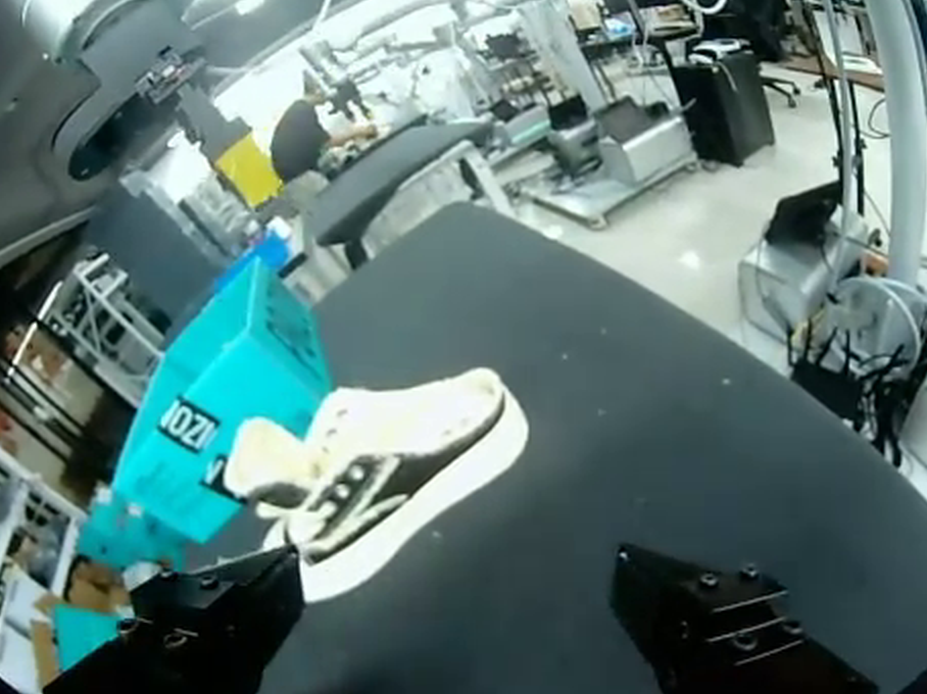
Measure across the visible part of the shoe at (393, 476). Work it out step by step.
Real span: about 12.5 cm
Endpoints: (331, 396), (427, 520)
Apparent span = sqrt((427 - 331)^2 + (520 - 396)^2) = 157 px
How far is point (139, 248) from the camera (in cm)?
138.5
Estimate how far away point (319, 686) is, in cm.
28.8
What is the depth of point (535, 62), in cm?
269.8
